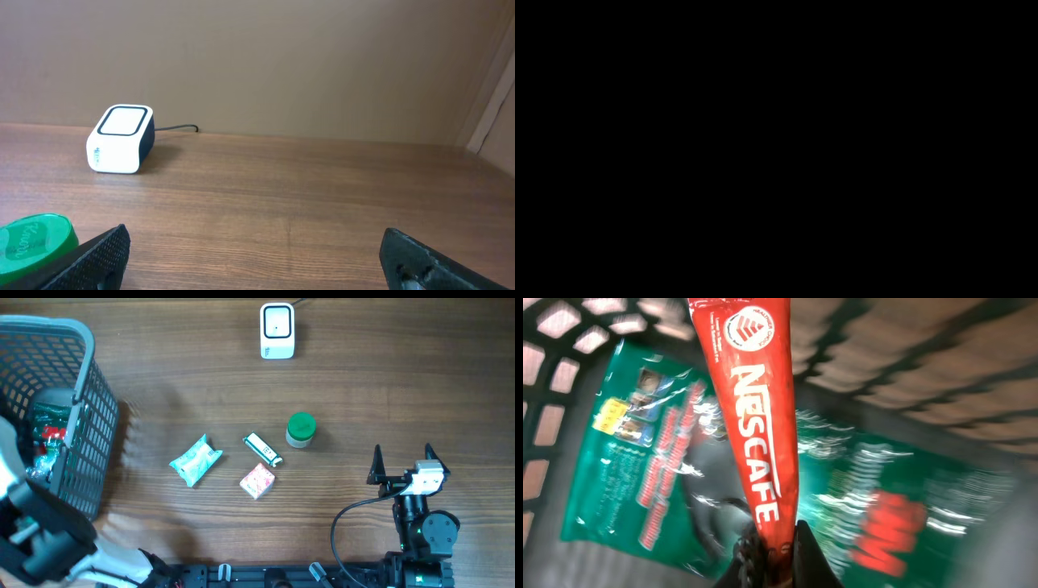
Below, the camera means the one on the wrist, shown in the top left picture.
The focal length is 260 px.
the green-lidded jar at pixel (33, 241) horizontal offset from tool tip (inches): 7 to the left
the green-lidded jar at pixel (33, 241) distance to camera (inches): 8
